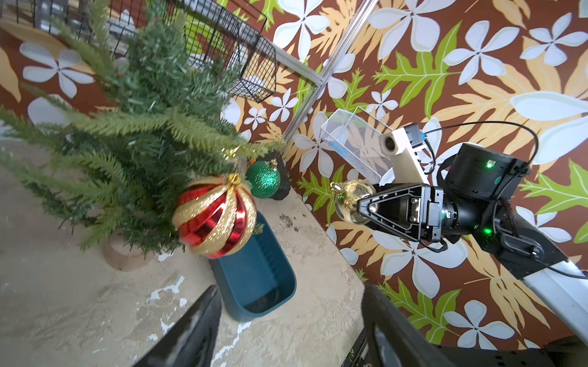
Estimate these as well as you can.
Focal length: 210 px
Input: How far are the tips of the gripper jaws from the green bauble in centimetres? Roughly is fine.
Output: 23 cm
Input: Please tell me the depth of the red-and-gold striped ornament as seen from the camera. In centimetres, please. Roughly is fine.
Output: 17 cm
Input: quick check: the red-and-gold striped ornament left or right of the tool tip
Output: left
